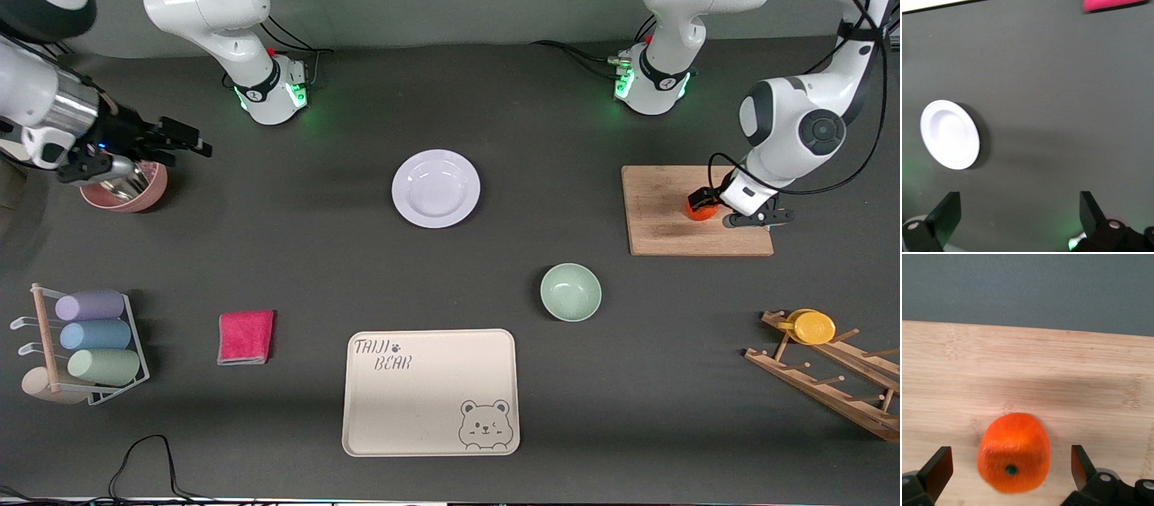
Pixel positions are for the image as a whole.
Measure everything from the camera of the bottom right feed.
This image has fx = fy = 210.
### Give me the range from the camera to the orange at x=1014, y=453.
16.5 centimetres.

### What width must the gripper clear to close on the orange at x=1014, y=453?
6.4 centimetres, roughly.

